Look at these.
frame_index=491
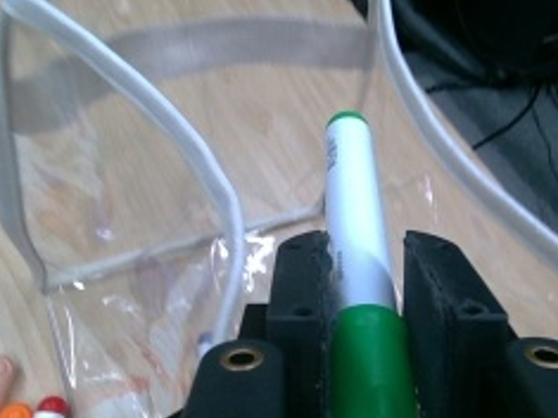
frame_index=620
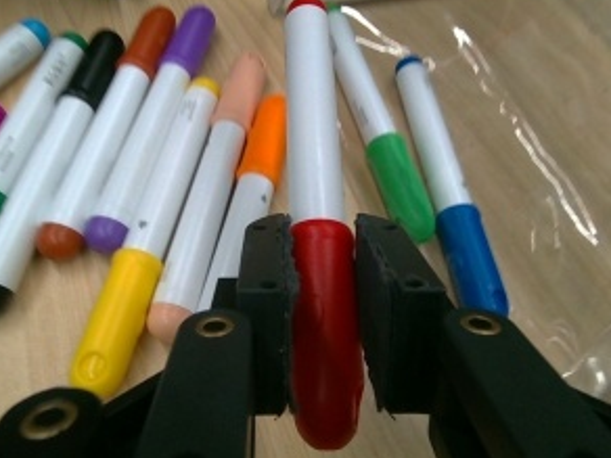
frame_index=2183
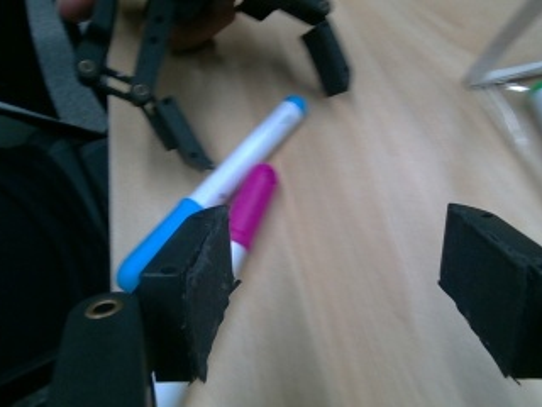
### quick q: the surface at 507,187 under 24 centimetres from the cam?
yes

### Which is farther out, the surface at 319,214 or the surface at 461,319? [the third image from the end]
the surface at 319,214

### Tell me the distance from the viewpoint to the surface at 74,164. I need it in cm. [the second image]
16.8 centimetres

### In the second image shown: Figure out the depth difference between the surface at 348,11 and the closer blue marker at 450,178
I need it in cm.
6.8 centimetres

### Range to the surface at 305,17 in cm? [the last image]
21.1 centimetres

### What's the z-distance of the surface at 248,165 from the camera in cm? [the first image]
41.5 centimetres

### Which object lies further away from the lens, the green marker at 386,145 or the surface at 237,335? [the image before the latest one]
the green marker at 386,145

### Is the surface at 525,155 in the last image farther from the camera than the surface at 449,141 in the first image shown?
yes

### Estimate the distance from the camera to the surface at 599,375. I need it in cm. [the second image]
17.3 centimetres

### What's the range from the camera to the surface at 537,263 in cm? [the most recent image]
6.5 centimetres

